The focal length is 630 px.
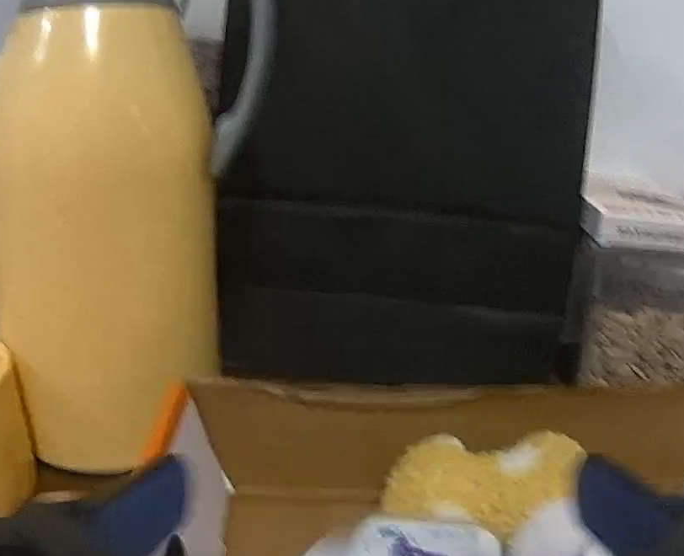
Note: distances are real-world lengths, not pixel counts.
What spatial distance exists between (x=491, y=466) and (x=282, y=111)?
0.268m

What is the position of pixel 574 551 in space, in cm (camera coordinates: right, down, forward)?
(8.1, 9.6, 19.6)

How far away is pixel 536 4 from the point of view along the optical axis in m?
0.360

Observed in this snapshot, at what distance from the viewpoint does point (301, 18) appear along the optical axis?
0.394m

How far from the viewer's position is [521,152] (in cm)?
39.0

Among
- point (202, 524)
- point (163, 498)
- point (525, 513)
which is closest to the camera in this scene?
point (163, 498)

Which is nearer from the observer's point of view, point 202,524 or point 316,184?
point 202,524

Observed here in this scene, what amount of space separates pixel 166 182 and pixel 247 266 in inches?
5.66

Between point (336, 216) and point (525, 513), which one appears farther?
point (336, 216)

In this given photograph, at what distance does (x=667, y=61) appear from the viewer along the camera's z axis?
1.504 feet

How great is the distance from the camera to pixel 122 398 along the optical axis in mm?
314

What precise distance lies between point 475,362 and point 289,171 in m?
0.184

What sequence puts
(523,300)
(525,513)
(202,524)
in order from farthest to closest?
(523,300), (202,524), (525,513)

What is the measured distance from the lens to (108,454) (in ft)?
1.041

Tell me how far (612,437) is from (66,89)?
0.331 metres

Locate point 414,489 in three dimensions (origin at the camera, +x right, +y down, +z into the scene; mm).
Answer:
(30, 91, 258)

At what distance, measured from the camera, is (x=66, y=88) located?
273 millimetres

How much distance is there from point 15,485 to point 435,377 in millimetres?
286

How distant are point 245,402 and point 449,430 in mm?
100

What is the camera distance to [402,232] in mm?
419

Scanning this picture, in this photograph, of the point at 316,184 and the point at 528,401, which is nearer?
the point at 528,401

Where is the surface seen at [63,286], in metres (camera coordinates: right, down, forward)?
(-0.139, 0.003, 0.292)

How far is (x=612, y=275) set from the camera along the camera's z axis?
396 mm
